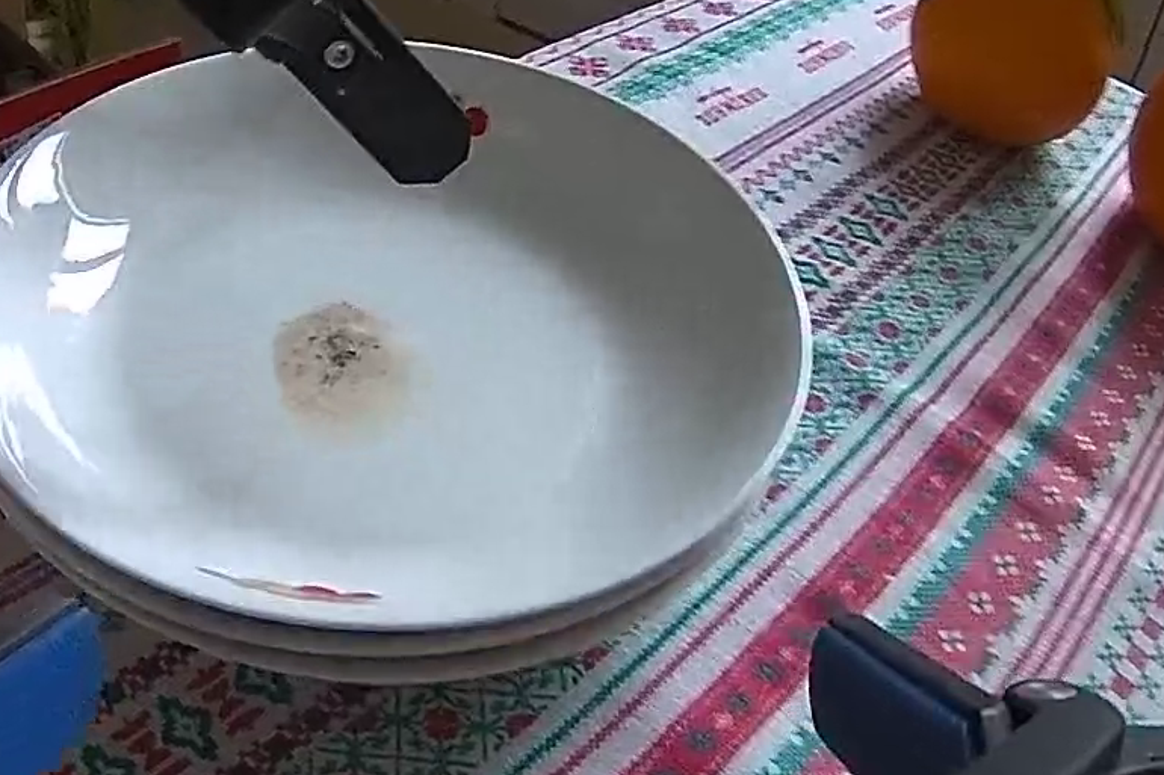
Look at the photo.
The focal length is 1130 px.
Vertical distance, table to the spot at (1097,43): 5.4 centimeters.
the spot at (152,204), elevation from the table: 2.5 centimeters.
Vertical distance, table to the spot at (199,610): 4.3 centimeters.
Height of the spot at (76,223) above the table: 3.3 centimeters.
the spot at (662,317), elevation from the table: 2.3 centimeters.
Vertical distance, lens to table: 19.2 centimeters.
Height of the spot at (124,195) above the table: 3.0 centimeters.
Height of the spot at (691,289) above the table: 3.0 centimeters.
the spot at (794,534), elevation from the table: 0.0 centimeters.
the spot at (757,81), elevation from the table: 0.0 centimeters.
